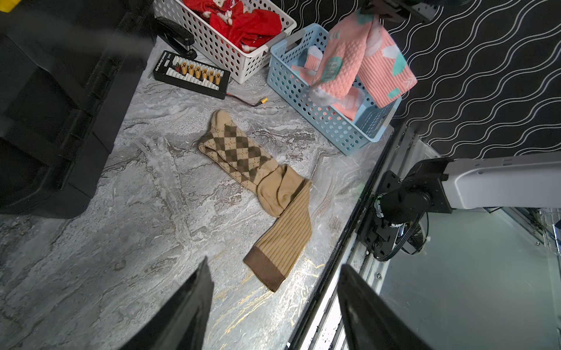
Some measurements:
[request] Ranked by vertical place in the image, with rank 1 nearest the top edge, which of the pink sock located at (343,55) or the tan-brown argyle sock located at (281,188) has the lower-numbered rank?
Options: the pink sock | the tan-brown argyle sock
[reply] the pink sock
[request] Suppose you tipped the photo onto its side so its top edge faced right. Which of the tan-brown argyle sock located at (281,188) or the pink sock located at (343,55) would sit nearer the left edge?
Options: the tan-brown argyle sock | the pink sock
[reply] the tan-brown argyle sock
